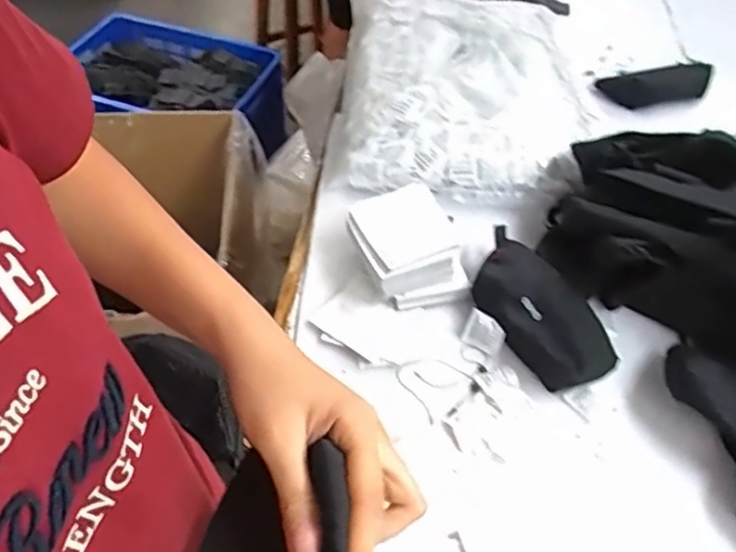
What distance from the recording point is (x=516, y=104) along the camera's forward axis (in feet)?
2.85

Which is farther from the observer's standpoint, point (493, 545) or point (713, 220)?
point (713, 220)

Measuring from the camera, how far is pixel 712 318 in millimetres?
686

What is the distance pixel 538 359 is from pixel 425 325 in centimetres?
13.1

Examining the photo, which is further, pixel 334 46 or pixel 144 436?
pixel 334 46

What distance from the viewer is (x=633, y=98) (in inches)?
47.39

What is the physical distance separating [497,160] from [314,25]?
5.606ft

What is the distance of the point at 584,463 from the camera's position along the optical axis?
2.039ft

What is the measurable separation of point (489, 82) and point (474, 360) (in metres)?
0.42

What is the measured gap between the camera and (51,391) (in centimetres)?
20.7

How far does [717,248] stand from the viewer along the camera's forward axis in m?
0.63

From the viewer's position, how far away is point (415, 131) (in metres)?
0.82

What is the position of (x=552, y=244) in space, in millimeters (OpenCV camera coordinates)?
(211, -36, 705)

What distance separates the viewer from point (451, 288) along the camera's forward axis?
728mm

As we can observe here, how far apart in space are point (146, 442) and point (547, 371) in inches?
19.27

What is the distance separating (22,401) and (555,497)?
51.6 centimetres

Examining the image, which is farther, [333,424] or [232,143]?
[232,143]

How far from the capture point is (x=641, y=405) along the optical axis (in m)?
0.67

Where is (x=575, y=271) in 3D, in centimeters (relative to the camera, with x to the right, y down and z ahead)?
(24.1, -0.5, 71.6)

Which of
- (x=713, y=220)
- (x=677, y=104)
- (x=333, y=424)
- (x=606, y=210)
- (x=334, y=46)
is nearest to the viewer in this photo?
(x=333, y=424)

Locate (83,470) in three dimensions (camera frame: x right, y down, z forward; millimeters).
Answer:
(-104, 71, 228)

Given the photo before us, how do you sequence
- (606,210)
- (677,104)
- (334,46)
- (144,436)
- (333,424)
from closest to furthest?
(144,436) < (333,424) < (606,210) < (677,104) < (334,46)

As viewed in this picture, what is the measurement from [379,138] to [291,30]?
1.48m
